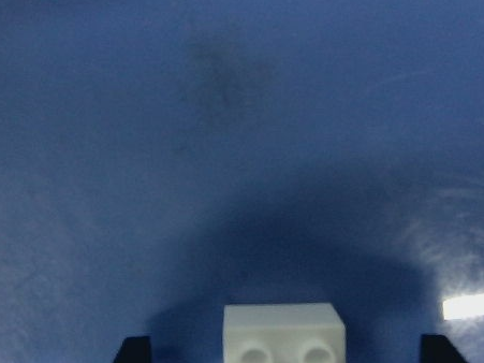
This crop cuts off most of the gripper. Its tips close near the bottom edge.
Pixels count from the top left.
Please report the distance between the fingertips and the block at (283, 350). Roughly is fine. about 3 cm
